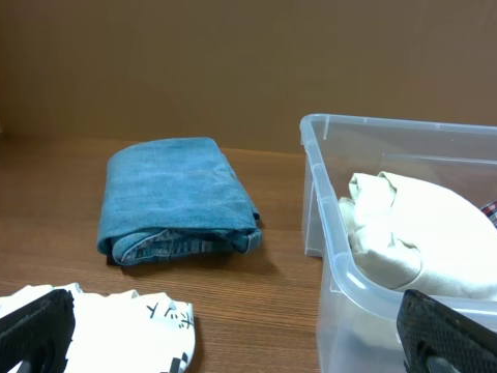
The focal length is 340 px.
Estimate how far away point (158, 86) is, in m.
0.581
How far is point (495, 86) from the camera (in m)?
0.524
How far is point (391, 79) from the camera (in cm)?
53.6
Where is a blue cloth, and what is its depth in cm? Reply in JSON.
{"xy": [179, 210], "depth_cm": 35.4}
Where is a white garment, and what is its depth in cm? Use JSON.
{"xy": [133, 336], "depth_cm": 24.3}
